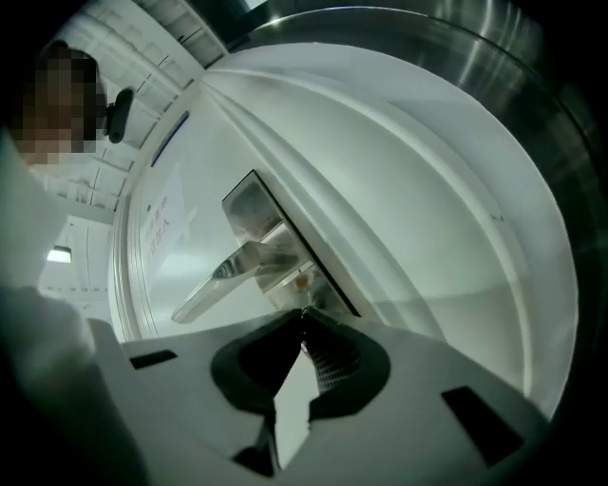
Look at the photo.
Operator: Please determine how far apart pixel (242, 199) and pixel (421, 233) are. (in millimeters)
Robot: It's about 192 mm.
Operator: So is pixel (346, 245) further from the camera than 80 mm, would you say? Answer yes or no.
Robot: Yes
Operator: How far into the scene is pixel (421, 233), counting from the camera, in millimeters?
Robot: Somewhere near 78 mm.
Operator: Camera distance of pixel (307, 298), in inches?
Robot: Depth: 5.0 in.
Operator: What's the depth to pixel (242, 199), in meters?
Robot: Estimated at 0.177 m.
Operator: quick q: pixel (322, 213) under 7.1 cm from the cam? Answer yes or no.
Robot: No
